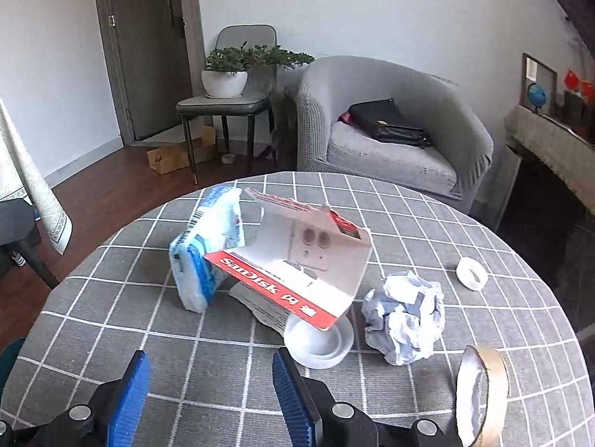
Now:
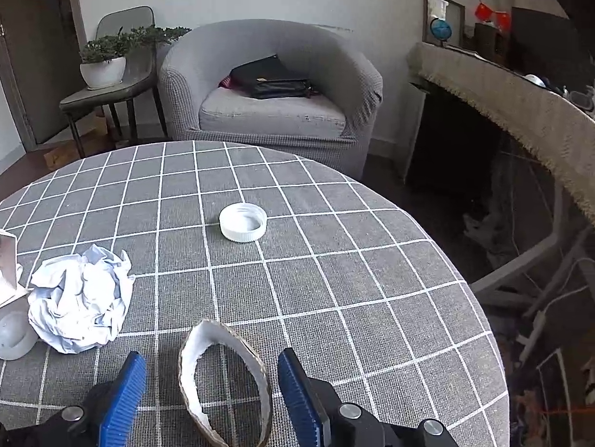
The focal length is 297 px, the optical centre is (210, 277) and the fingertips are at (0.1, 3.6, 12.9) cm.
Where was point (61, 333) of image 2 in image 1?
[418, 346]
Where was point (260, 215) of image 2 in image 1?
[479, 271]
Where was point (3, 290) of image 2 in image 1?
[338, 296]
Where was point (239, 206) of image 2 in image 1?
[469, 261]
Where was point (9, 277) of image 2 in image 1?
[341, 284]
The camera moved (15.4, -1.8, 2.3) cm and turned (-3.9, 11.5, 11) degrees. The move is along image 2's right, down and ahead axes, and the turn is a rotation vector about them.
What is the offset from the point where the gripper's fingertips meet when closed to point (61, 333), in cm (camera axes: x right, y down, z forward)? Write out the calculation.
Same point in image 1: (418, 346)
Lens distortion: too large to triangulate
Depth ≈ 12.3 cm
Right of the camera ≈ -6.9 cm
Down from the camera ≈ 2.6 cm
From the fingertips = (right, down, depth) - fingertips = (-6.9, 2.6, 12.3) - (0.1, 3.6, 12.9) = (-7.0, -1.0, -0.6) cm
Between the fingers? no
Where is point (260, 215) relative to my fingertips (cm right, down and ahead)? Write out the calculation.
Same point in image 1: (479, 271)
Lens distortion: too large to triangulate
Depth ≈ 19.5 cm
Right of the camera = (x - centre x) · depth / focal length = (260 - 210) · 19.5 / 297 = 3.3 cm
Down from the camera = (y - centre y) · depth / focal length = (215 - 277) · 19.5 / 297 = -4.1 cm
From the fingertips = (right, down, depth) - fingertips = (3.3, -4.1, 19.5) - (0.1, 3.6, 12.9) = (3.2, -7.7, 6.6) cm
Between the fingers? no
